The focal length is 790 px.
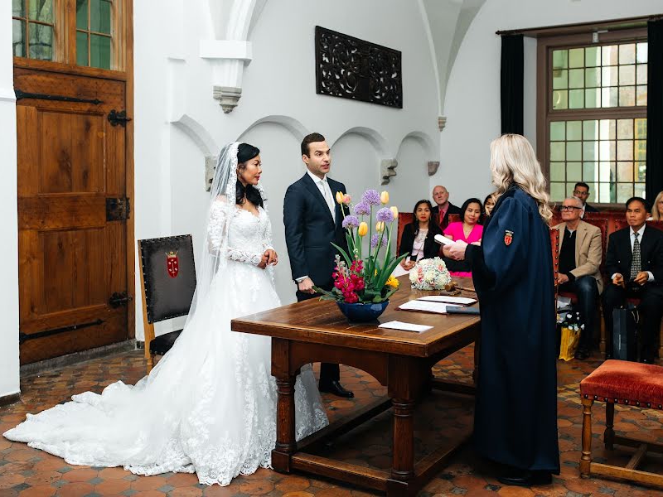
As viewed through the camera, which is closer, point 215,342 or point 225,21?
point 215,342

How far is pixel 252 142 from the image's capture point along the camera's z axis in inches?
291

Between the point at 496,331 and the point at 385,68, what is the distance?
611 centimetres

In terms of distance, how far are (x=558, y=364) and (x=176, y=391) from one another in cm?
335

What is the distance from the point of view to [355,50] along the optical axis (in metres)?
8.62

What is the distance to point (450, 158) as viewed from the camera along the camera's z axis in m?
10.8

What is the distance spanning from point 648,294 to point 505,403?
324cm

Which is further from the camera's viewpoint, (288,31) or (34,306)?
(288,31)

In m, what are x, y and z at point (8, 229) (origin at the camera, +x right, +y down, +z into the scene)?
(-2.05, -0.12, 5.04)

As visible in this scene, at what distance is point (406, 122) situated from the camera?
32.4 feet

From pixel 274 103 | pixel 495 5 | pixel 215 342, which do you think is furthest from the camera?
pixel 495 5

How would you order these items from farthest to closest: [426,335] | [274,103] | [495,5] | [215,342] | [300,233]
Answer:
[495,5]
[274,103]
[300,233]
[215,342]
[426,335]

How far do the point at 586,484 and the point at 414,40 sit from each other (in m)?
7.21

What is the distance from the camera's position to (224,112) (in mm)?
6785

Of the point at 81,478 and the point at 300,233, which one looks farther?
the point at 300,233

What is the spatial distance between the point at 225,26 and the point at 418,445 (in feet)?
13.1

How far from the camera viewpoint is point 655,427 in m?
4.64

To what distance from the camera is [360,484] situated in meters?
3.68

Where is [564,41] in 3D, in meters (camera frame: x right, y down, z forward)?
(2.98, -2.65, 10.07)

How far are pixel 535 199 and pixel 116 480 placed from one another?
2.40 meters

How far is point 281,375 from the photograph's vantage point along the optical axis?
151 inches

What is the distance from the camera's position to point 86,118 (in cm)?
619

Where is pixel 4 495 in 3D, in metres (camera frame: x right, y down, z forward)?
(-1.49, 1.13, 3.63)
